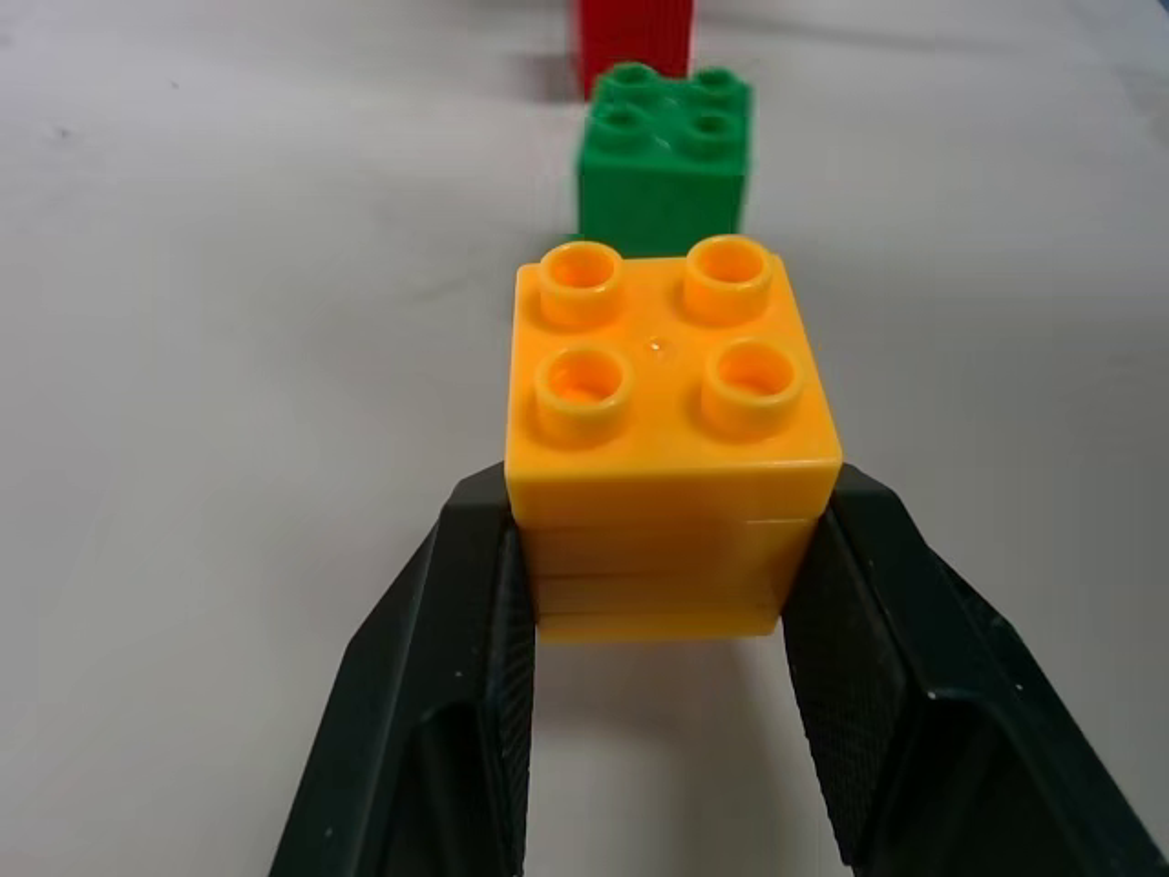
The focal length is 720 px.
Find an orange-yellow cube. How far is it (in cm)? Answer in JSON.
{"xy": [667, 441], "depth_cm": 7.3}
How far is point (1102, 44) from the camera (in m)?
0.23
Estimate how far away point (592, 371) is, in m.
0.08
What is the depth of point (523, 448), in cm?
7.4
